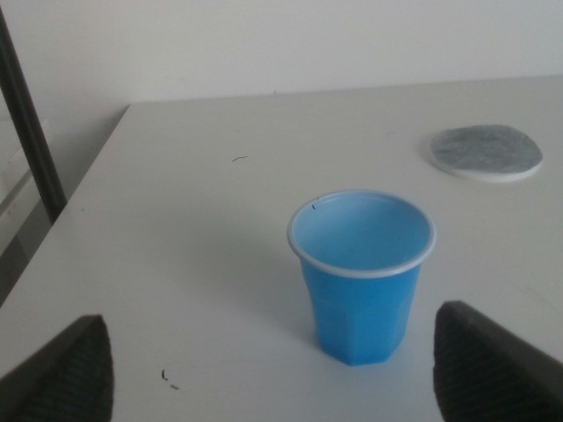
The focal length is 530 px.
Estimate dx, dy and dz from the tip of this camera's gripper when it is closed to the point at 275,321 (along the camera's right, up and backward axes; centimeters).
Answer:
(-0.4, -3.8, -20.1)

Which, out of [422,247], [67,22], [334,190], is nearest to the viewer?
[422,247]

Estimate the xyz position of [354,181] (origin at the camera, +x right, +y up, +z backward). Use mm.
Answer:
(63, 26, -456)

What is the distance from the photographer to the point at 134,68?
2.047 ft

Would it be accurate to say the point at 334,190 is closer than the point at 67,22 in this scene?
Yes

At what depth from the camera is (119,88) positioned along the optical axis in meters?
0.64

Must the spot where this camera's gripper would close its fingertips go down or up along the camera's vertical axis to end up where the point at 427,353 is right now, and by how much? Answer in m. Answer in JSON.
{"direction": "down", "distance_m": 0.048}

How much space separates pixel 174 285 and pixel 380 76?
0.39m

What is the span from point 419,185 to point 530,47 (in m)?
0.28

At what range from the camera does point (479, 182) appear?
1.437 feet

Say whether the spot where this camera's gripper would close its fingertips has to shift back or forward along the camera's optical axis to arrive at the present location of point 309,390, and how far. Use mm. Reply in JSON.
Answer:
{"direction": "forward", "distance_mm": 157}

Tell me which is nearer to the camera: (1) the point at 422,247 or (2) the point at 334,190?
(1) the point at 422,247

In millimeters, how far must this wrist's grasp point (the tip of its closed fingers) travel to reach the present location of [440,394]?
36

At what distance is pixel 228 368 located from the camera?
292 mm

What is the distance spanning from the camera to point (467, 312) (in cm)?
11.0

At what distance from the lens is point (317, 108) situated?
597 mm

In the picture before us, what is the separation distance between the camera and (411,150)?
0.49 metres

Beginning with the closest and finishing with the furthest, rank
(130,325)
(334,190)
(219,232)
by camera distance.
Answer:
1. (130,325)
2. (219,232)
3. (334,190)

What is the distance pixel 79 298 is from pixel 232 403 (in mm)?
141

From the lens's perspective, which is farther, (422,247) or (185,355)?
(185,355)

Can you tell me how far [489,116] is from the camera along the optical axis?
0.54 meters

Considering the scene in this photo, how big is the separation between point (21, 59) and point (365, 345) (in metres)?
0.55

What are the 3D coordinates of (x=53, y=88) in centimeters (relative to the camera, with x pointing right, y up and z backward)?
(-27.6, 14.8, -63.7)

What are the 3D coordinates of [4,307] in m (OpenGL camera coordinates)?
(-0.184, -0.064, -0.349)

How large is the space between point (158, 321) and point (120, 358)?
0.108 ft

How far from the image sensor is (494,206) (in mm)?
407

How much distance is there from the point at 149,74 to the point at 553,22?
455 millimetres
